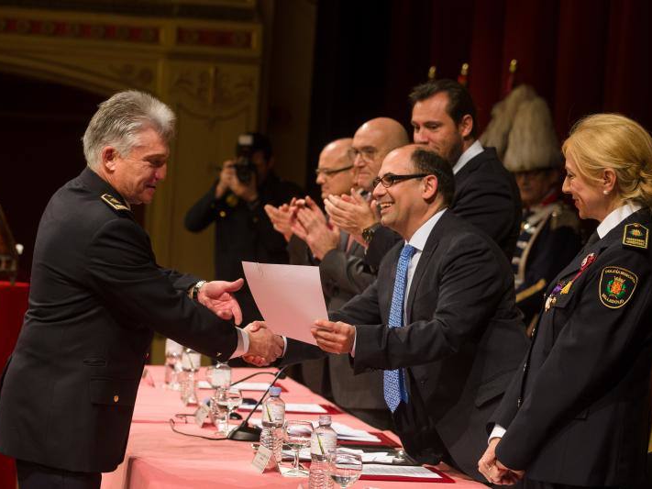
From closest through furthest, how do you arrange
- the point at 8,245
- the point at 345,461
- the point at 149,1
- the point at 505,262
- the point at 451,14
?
1. the point at 345,461
2. the point at 505,262
3. the point at 8,245
4. the point at 451,14
5. the point at 149,1

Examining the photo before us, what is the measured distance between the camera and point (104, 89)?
557 inches

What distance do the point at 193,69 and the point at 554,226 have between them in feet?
20.4

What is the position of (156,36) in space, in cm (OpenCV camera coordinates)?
(-120, -147, 1412)

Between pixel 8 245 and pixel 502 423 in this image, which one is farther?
pixel 8 245

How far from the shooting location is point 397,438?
544cm

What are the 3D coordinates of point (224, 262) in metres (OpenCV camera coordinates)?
(-0.54, 0.10, 10.53)

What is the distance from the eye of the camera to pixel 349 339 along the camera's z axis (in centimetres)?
483

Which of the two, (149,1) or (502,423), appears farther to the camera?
(149,1)

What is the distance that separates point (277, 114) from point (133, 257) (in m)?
10.8

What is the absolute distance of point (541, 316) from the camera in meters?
4.47

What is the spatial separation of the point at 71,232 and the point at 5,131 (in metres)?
12.5

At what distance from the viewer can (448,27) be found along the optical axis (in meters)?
11.7

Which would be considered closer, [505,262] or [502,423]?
[502,423]

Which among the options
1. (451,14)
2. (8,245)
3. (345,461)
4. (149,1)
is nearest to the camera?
(345,461)

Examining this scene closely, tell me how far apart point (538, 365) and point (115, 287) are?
93 centimetres

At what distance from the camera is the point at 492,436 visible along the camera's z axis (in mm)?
4411

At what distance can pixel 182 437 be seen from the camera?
17.2ft

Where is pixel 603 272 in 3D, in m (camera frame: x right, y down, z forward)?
(0.57, 0.06, 4.08)

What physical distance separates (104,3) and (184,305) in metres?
9.68

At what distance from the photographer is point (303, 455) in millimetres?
4832

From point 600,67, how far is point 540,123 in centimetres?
38

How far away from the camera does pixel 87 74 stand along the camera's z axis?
14050 mm
